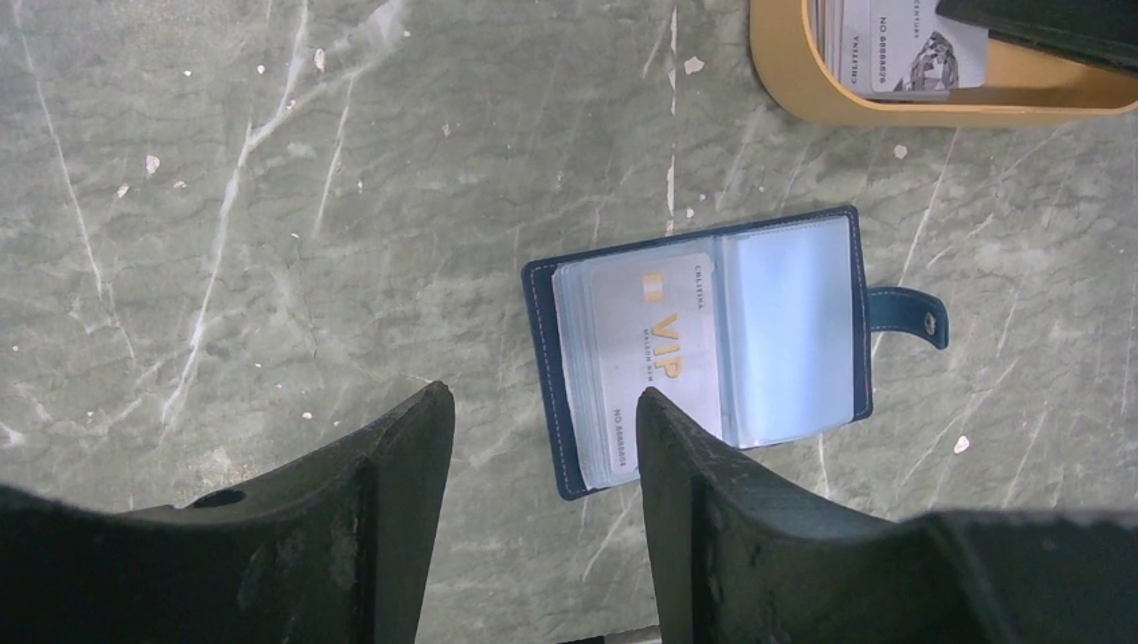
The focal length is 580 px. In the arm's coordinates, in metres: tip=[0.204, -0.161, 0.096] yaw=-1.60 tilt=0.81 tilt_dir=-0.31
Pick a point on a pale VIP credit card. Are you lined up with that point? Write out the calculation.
Pale VIP credit card: pixel (654, 295)
Going straight down, the gripper lands at: (490, 342)
Error right in the picture ~ 0.063 m
Error up in the picture ~ 0.021 m
Picture right, in the arm's axes = (cos(yaw), sin(yaw)) = (cos(-1.60), sin(-1.60)) = (-0.029, -1.000)
Picture up, in the arm's axes = (-sin(yaw), cos(yaw)) = (1.000, -0.029)
Move = error right * picture right + error up * picture up = 0.063 * (-0.029, -1.000) + 0.021 * (1.000, -0.029) = (0.019, -0.064) m
Goal = tip + move = (0.204, -0.161) + (0.019, -0.064) = (0.223, -0.225) m
Length of the move = sqrt(0.019**2 + (-0.064)**2) = 0.067 m
Lined up (within 0.02 m)? 0.067 >= 0.02, so no
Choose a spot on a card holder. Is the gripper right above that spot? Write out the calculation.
Card holder: pixel (784, 258)
Going straight down, the gripper lands at: (490, 342)
Error right in the picture ~ 0.124 m
Error up in the picture ~ 0.037 m
Picture right, in the arm's axes = (cos(yaw), sin(yaw)) = (cos(-1.60), sin(-1.60)) = (-0.029, -1.000)
Picture up, in the arm's axes = (-sin(yaw), cos(yaw)) = (1.000, -0.029)
Move = error right * picture right + error up * picture up = 0.124 * (-0.029, -1.000) + 0.037 * (1.000, -0.029) = (0.033, -0.125) m
Goal = tip + move = (0.204, -0.161) + (0.033, -0.125) = (0.237, -0.286) m
Length of the move = sqrt(0.033**2 + (-0.125)**2) = 0.129 m
Lined up (within 0.02 m)? 0.129 >= 0.02, so no
